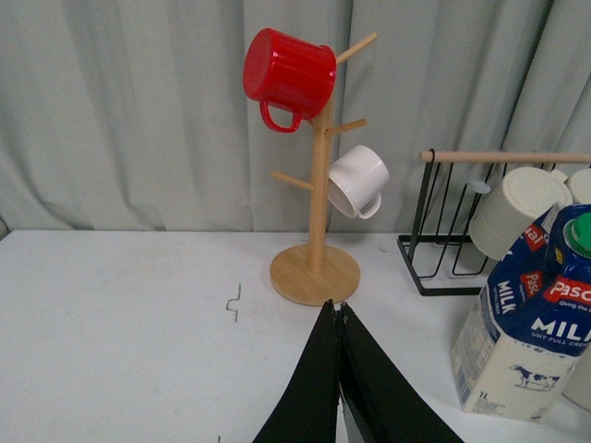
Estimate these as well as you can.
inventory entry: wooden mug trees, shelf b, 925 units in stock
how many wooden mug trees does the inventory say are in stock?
925 units
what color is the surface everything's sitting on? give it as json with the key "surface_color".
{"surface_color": "white"}
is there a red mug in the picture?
yes, there's a red mug in view.
Guess how far the spot at (409, 109) is from the lens. (Unit: centimetres) Round it.
48 cm.
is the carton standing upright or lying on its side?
standing upright
Tell me how far into the scene the milk at (528, 323) sits, measured from the camera. (Unit: centimetres) Round it.
27 cm.
The milk at (528, 323) to the spot at (500, 41), how far, in centimetres? Round it.
34 cm.
